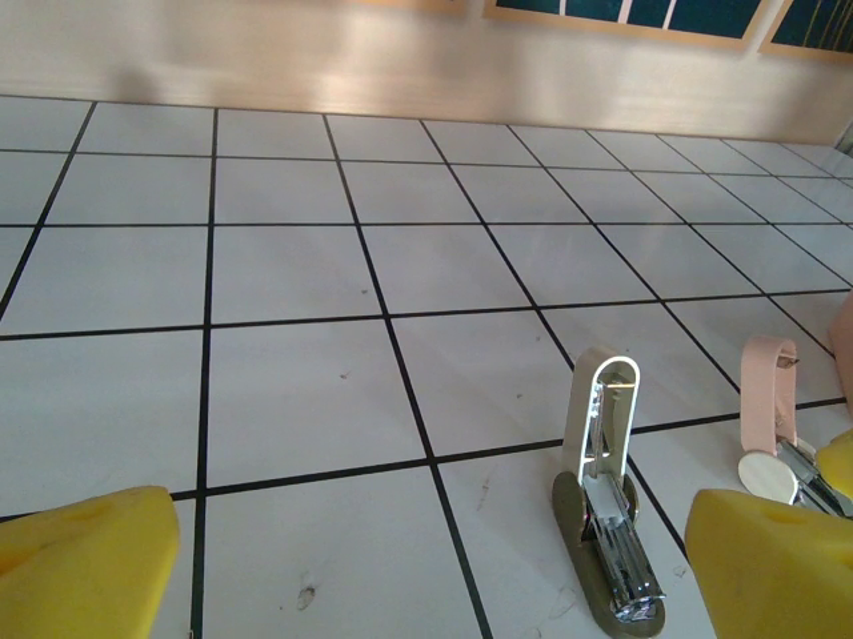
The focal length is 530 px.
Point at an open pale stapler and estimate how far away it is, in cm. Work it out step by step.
Position in the image: (607, 519)
Edge pixels: (552, 500), (634, 491)
Span in the image = √((634 - 552)² + (500 - 491)²) = 82 px
Physical span ≈ 3.5 cm
Distance from the camera = focal length · physical span / span in the image = 530 · 3.5 / 82 = 22.6 cm
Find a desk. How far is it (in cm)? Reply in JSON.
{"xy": [293, 400], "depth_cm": 25.7}
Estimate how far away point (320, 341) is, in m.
0.290
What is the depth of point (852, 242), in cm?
50.1
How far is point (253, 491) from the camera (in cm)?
21.9
